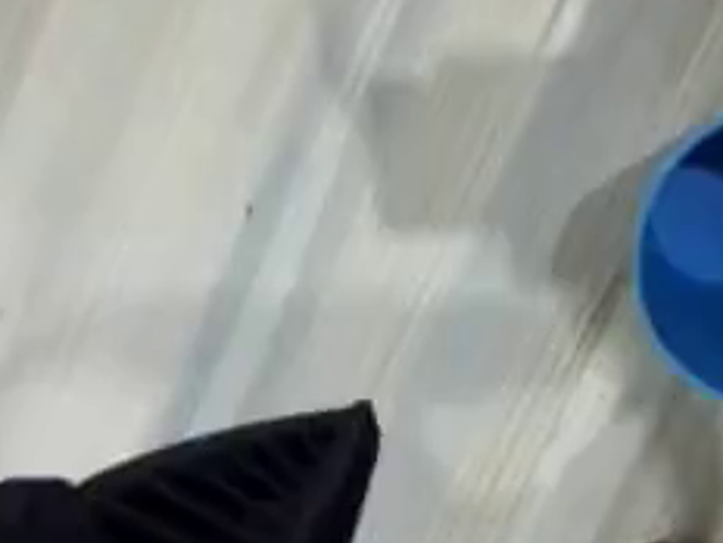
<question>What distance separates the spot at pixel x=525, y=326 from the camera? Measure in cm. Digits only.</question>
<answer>37.0</answer>
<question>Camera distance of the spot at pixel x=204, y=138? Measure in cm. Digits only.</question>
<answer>37.4</answer>
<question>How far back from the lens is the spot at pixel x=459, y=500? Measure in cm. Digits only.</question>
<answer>38.4</answer>
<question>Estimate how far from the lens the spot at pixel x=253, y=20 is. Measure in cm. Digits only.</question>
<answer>36.5</answer>
